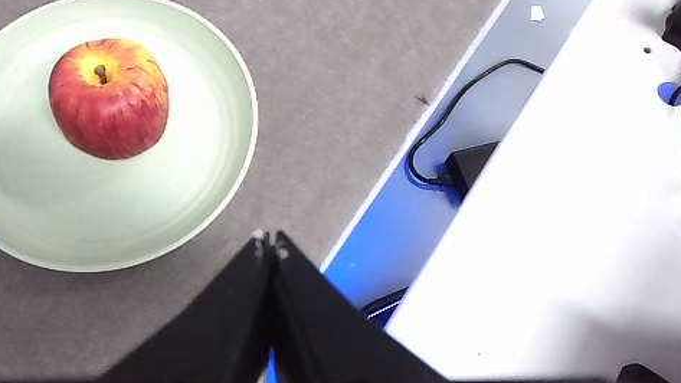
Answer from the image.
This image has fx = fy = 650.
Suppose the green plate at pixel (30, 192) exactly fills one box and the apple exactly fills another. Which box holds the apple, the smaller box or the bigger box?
the smaller box
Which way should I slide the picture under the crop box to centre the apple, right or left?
right
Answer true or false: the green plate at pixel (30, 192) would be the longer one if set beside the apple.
true
